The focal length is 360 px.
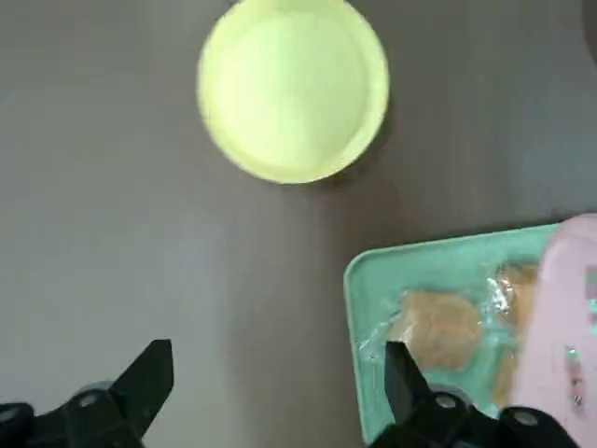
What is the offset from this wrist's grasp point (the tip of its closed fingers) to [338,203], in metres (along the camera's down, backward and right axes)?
(-0.079, -0.239, 0.050)

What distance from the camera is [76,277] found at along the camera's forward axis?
0.408 meters

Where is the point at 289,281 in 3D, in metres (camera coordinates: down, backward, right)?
(0.059, -0.411, -0.012)

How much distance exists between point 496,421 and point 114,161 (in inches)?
15.82

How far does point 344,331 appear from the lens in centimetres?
42.3

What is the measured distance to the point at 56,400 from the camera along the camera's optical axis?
0.437 metres

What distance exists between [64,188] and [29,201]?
43mm

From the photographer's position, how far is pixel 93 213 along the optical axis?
1.294ft

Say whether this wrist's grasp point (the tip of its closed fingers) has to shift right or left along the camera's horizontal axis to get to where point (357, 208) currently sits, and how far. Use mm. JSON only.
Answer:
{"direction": "right", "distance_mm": 71}

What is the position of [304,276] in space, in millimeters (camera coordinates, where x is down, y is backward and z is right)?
(54, -410, 5)

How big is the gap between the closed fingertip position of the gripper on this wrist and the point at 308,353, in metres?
0.288

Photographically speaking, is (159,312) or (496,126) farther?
(159,312)

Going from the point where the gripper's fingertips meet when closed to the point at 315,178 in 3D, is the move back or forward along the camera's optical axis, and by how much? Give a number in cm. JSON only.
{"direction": "forward", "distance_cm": 21.9}

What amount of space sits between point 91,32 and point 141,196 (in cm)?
16.9

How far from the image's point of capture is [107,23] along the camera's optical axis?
359 millimetres

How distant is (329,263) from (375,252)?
0.052 metres

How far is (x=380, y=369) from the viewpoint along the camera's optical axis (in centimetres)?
43.0

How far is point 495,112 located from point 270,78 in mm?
239

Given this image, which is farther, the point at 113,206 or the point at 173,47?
the point at 113,206

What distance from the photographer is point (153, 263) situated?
0.406m

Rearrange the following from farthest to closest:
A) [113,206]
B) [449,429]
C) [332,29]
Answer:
[113,206] > [332,29] > [449,429]

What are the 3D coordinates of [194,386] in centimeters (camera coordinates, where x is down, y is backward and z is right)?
(19.1, -43.5, -12.8)

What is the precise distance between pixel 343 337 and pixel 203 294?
170 mm

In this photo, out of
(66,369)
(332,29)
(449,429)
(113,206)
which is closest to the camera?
(449,429)

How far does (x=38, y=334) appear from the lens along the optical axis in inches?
16.57

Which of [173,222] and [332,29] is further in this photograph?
[173,222]

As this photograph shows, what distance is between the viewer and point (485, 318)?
1.381ft
